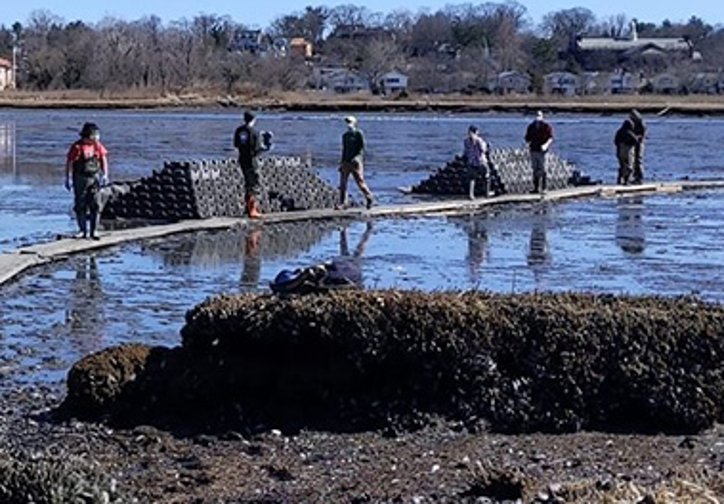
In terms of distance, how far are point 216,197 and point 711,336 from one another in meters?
15.9

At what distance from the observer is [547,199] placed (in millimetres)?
30747

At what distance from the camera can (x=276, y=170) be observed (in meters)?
27.0

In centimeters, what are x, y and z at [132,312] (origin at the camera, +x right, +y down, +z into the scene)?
(-233, 61, 1493)

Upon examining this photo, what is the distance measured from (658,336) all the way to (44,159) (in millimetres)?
40255

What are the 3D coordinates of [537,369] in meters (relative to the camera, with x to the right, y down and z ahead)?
(1.18, 0.79, 10.09)

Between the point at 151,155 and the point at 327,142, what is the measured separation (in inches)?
589

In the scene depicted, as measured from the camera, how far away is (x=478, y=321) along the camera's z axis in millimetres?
10230

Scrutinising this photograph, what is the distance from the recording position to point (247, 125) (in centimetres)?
2386

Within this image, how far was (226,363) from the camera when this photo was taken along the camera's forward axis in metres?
10.1

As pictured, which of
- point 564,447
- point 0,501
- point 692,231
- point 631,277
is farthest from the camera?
point 692,231

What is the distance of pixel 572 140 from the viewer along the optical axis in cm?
6982

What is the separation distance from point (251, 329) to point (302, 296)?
1.79ft

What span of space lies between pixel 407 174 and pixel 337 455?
3362 cm

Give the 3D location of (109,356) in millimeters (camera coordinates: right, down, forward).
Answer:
(-1736, 719, 10120)

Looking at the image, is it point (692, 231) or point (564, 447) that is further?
point (692, 231)

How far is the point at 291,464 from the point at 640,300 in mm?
3542

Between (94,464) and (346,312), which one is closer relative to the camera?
(94,464)

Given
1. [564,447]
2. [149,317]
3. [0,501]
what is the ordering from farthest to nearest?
[149,317]
[564,447]
[0,501]

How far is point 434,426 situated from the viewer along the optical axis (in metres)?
9.85

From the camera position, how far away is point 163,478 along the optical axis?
8.46 meters

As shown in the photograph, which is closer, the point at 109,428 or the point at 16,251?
the point at 109,428

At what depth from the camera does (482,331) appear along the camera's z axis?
10.2 m
